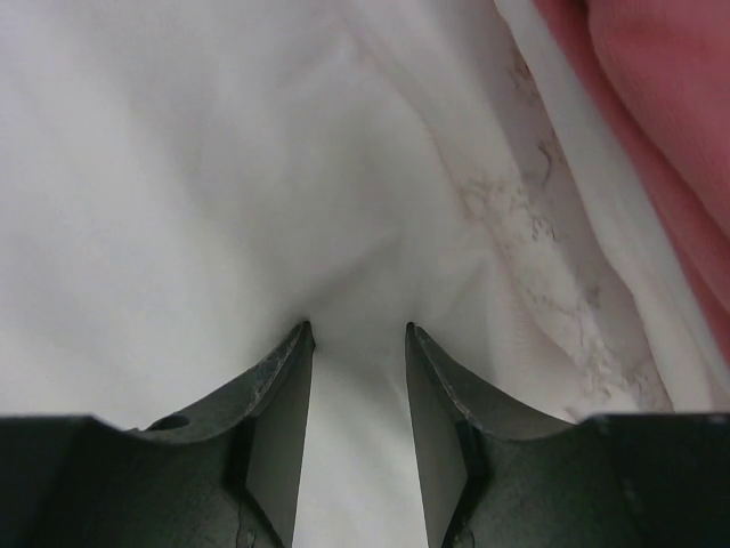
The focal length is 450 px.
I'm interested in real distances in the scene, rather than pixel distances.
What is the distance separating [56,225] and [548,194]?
166 millimetres

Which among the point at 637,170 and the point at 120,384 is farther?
the point at 120,384

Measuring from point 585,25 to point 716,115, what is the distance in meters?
0.028

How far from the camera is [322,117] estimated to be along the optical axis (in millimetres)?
143

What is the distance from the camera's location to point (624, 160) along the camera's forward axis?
0.316 feet

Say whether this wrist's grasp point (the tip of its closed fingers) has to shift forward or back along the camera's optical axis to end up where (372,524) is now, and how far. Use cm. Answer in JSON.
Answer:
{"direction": "forward", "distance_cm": 1.9}

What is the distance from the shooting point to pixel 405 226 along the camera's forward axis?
0.146 metres

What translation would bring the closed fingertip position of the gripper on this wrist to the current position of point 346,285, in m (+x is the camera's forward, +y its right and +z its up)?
(0.002, -0.004, 0.017)

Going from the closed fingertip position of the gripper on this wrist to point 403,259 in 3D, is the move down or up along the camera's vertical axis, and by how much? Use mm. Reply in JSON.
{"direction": "up", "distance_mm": 26}

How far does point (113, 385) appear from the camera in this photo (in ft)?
0.523

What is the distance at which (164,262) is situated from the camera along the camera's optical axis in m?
0.151

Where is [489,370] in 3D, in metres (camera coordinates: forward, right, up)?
(0.155, 0.044, -0.033)

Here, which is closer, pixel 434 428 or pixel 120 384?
pixel 434 428

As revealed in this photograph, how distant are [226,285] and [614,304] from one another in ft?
0.439

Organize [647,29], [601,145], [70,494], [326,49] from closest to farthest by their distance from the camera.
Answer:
[70,494]
[647,29]
[601,145]
[326,49]

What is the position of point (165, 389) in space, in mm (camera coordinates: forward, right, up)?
(159, -71, -41)

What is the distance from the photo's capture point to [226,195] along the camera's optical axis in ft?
0.483

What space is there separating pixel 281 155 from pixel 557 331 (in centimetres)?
11.2

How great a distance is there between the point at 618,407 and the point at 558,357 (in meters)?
0.030

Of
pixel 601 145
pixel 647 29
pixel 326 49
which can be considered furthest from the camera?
pixel 326 49

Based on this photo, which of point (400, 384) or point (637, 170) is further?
point (400, 384)

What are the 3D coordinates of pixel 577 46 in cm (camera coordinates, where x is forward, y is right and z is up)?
(8.4, 4.1, 4.3)

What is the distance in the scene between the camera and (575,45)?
0.275 ft

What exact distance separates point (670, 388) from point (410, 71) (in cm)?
12.4

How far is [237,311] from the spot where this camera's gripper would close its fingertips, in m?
0.042

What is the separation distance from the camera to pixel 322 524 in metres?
0.169

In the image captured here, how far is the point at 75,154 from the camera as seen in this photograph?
14.5cm
